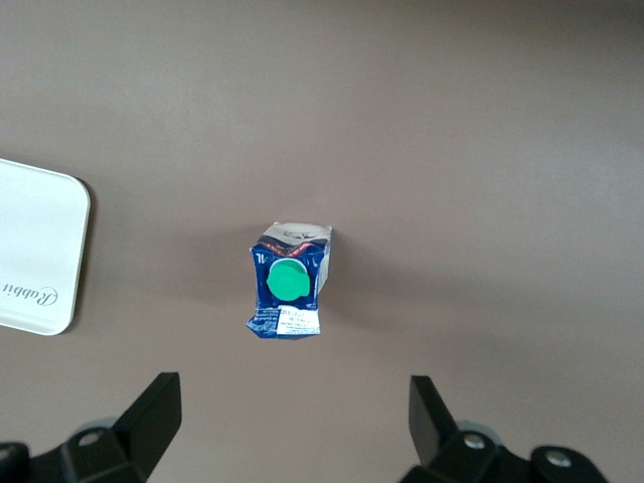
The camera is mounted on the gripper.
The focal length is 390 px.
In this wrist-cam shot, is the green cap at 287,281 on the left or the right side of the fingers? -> Going by the photo, left.
